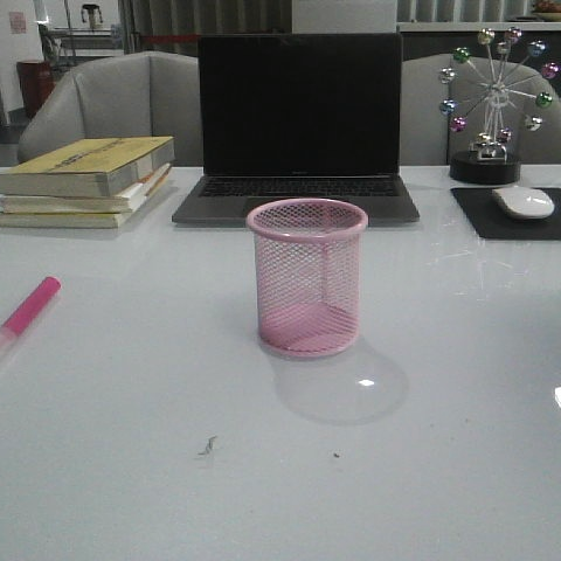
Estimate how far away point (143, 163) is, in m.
0.763
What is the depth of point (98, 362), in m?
0.433
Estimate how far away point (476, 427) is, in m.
0.363
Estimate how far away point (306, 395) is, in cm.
39.4
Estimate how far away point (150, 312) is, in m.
0.506
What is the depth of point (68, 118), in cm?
116.3
